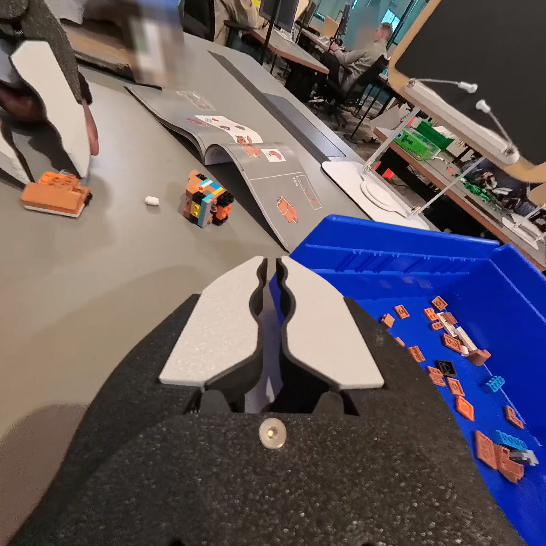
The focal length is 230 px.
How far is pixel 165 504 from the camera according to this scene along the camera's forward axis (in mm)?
40

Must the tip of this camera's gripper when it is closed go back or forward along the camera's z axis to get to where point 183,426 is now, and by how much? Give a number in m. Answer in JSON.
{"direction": "back", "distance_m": 0.094}

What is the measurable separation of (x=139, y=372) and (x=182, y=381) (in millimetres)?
13

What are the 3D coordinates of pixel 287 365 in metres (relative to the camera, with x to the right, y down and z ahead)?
(0.005, 0.029, 0.072)

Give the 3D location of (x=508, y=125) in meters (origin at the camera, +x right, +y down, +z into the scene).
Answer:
(0.347, -0.217, 0.337)

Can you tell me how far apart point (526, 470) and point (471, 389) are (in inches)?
2.76

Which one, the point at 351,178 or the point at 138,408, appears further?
the point at 351,178

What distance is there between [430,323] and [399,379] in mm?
278

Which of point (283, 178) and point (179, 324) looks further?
point (283, 178)

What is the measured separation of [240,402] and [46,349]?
0.400 feet

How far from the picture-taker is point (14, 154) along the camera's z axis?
167 mm

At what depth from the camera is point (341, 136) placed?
11.594ft

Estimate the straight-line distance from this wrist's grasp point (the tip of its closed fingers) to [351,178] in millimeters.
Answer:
403

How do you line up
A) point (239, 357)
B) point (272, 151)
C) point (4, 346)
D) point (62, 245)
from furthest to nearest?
1. point (272, 151)
2. point (62, 245)
3. point (4, 346)
4. point (239, 357)

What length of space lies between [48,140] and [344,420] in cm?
33.7

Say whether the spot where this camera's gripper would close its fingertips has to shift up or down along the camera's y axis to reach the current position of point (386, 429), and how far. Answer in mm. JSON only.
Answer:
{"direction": "down", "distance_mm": 46}

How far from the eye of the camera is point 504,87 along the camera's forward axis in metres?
0.333

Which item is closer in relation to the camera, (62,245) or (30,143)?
(62,245)

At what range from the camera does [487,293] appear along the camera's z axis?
11.26 inches

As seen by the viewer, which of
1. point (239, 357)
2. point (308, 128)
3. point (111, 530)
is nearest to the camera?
point (111, 530)

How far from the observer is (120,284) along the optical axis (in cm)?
17.4

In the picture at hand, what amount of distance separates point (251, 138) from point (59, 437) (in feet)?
1.252

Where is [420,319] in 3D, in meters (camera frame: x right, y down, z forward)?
(0.184, 0.058, 0.287)

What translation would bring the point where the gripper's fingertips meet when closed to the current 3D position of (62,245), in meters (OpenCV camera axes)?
(-0.159, -0.012, 0.029)

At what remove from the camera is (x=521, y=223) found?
4.576 feet

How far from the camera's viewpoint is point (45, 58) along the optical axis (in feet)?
0.559

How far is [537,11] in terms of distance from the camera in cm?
30.5
